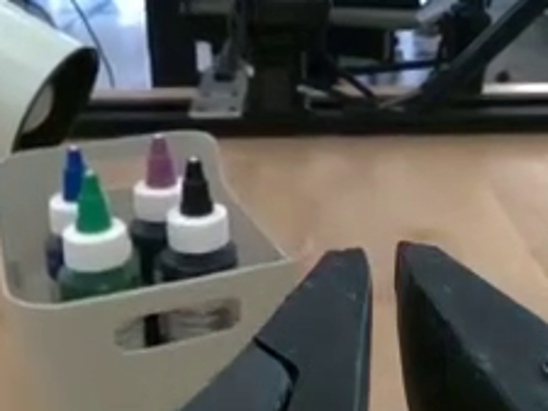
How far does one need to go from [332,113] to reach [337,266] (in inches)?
27.19

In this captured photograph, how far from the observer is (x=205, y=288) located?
32.7 centimetres

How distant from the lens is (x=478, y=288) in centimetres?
9.0

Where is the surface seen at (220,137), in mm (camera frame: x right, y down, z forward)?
(-52, -68, 775)

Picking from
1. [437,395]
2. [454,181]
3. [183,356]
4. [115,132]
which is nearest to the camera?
[437,395]

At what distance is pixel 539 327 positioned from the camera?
0.260 ft

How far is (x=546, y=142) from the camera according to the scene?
29.38 inches

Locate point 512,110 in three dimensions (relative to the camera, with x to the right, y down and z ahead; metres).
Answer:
(0.241, -0.096, 0.784)

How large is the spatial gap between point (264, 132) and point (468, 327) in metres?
0.702

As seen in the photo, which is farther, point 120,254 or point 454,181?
point 454,181

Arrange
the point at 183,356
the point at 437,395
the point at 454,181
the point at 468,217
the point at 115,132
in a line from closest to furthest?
the point at 437,395
the point at 183,356
the point at 468,217
the point at 454,181
the point at 115,132

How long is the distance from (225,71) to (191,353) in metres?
0.556

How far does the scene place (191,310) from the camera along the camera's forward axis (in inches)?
13.44

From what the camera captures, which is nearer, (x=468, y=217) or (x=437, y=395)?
(x=437, y=395)

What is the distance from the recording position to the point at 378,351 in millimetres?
440

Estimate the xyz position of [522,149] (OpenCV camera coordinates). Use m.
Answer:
(0.232, -0.052, 0.726)

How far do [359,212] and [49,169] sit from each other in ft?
0.807

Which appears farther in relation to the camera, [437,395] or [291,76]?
[291,76]

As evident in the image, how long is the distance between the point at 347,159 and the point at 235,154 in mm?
103

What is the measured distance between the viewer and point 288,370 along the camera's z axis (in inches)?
2.80

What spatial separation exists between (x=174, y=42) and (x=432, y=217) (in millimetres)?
695

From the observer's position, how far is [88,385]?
12.91 inches

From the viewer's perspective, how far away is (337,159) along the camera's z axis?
717 mm
